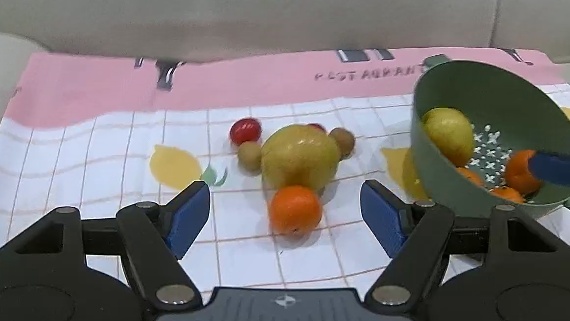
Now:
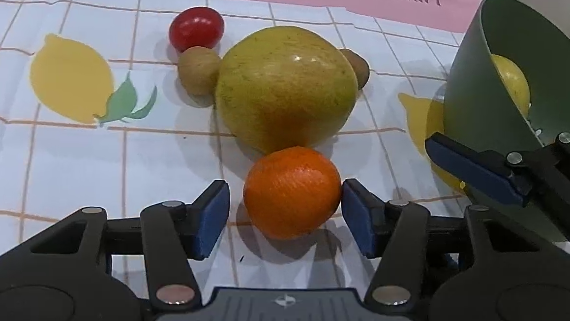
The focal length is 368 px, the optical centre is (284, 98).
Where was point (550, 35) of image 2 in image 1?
[498, 76]
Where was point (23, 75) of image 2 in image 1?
[146, 169]
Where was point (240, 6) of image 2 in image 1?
[272, 110]
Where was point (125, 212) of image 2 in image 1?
[216, 233]
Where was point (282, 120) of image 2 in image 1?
[293, 174]
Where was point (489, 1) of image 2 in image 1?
[428, 72]
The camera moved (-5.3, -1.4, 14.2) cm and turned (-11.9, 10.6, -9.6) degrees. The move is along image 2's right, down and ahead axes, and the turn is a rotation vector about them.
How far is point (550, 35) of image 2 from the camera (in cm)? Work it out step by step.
Match in image 1: (498, 76)
Lens distortion: too large to triangulate
Estimated depth ≈ 26.2 cm
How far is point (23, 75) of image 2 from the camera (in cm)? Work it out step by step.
Match in image 1: (146, 169)
Lens distortion: too large to triangulate
Estimated depth ≈ 16.6 cm
